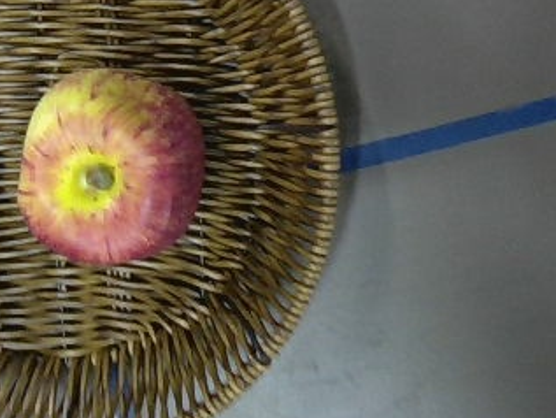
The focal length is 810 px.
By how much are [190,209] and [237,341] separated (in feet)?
0.22

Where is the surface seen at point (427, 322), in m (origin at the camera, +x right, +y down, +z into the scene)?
(0.064, 0.049, 0.347)

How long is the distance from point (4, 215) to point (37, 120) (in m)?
0.09

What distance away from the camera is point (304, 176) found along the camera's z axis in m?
0.32

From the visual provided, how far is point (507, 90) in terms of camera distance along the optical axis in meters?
0.33

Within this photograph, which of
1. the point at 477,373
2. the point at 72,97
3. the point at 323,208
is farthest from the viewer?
the point at 477,373

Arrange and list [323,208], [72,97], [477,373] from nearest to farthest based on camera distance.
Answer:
[72,97], [323,208], [477,373]

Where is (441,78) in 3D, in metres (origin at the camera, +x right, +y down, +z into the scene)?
(0.068, -0.054, 0.330)

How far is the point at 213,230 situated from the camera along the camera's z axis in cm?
34.8

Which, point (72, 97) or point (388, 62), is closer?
point (72, 97)

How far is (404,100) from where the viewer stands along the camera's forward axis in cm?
33.4

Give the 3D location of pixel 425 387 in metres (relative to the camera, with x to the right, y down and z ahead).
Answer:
(0.064, 0.077, 0.352)

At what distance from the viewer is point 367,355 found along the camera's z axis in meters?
0.35

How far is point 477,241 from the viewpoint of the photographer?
339 millimetres

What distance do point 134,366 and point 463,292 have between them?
0.472 feet

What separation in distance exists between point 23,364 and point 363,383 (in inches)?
5.79

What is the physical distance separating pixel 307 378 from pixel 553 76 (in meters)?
0.17

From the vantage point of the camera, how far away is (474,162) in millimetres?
334

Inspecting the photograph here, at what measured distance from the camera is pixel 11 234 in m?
0.36

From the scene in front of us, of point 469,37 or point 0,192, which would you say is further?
point 0,192

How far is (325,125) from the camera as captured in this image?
30.1cm

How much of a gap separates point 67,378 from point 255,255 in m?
0.10

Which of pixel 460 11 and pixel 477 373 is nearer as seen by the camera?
pixel 460 11
